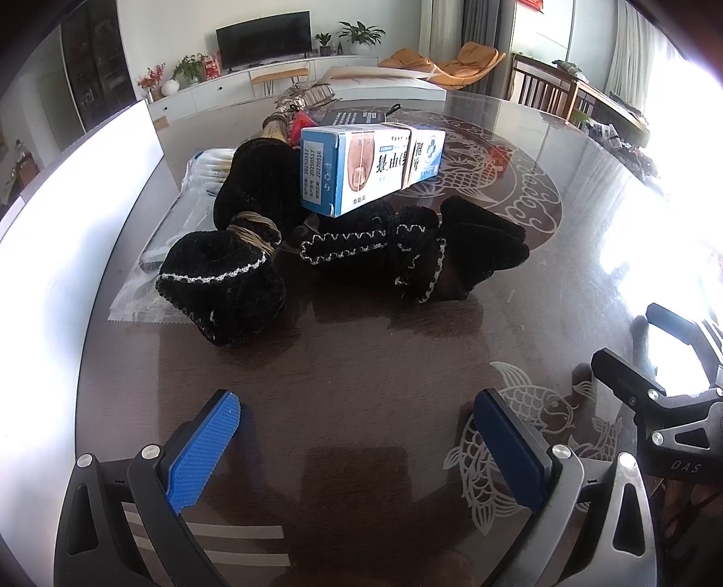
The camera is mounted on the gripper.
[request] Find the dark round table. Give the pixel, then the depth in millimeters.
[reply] (362, 370), 135 mm
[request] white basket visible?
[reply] no
